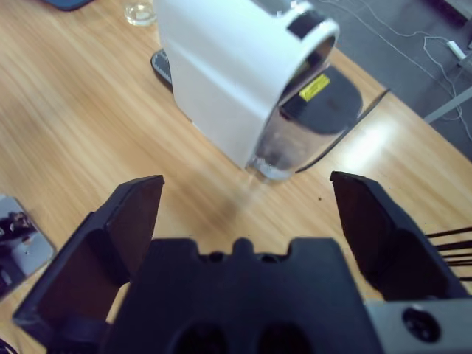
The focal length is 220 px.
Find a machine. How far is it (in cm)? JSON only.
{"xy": [237, 74], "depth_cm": 23.5}
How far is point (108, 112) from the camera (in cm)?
36.7
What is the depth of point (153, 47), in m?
0.433
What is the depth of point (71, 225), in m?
0.299
